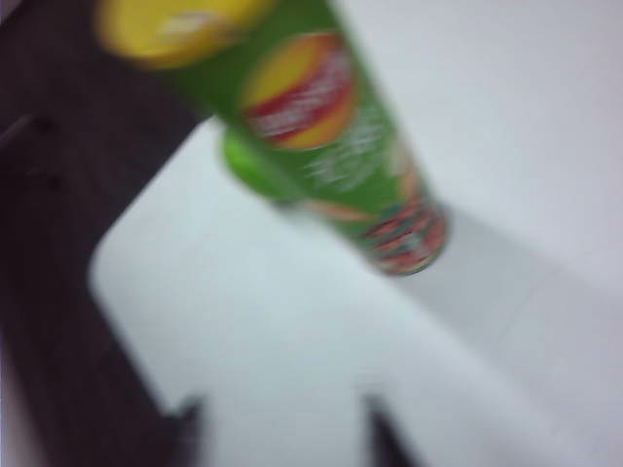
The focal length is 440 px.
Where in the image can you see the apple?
[249,165]

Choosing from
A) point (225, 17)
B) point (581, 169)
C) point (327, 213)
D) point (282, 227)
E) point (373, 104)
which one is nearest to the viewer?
point (225, 17)

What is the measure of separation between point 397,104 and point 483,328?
186 millimetres

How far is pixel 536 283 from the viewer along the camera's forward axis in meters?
0.256

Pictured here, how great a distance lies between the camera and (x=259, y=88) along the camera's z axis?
0.138 m

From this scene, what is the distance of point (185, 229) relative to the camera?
15.67 inches

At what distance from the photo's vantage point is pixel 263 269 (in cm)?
34.4

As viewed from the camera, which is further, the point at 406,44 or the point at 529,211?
the point at 406,44

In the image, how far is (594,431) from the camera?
0.218m

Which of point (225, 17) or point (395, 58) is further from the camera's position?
point (395, 58)

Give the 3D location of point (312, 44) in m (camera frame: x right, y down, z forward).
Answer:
(-0.001, -0.057, 0.134)

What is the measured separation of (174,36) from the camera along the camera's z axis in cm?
12.5

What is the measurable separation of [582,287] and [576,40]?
0.581 feet

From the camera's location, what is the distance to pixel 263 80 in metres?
0.136

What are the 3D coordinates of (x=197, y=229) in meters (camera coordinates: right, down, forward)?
(-0.106, -0.003, 0.392)

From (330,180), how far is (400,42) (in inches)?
9.58

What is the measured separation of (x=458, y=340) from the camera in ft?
0.859

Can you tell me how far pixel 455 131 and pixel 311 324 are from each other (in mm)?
171
